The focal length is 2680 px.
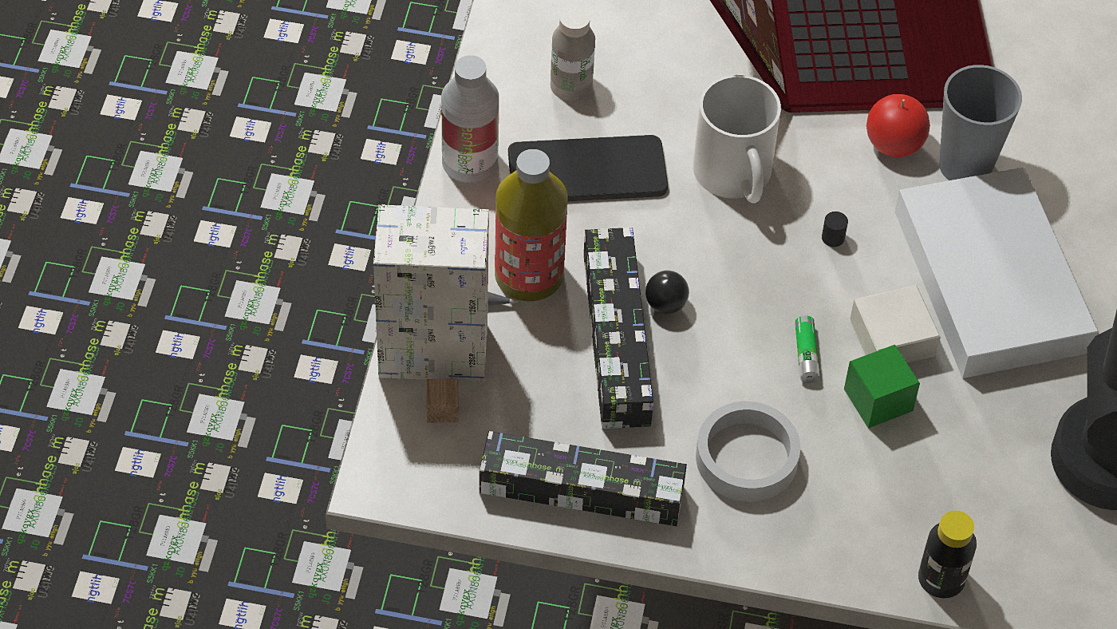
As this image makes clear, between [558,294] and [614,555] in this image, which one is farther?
[558,294]

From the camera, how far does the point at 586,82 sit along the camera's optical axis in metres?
2.696

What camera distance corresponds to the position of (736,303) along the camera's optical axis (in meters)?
2.571

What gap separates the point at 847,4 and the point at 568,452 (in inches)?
25.33

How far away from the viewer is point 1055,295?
2.542 metres

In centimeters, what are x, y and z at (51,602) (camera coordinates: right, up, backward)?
(-63.3, -35.9, -335.1)

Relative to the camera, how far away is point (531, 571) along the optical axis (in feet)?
11.145

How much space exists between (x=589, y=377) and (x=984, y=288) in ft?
1.267

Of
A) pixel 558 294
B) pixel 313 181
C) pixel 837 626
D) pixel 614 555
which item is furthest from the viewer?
pixel 313 181

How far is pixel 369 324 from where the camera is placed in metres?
3.611

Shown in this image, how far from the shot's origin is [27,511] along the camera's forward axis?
342.6 centimetres

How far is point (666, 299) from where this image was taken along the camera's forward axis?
2.531 metres

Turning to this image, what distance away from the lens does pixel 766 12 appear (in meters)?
2.733

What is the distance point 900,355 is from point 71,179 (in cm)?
161.8

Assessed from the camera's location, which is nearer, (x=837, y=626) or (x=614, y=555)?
(x=614, y=555)

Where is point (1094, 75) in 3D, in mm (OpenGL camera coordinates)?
(550, 245, -2752)

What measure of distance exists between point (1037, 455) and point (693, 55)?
0.568 m

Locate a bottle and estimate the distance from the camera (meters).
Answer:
[948,555], 2.336 meters
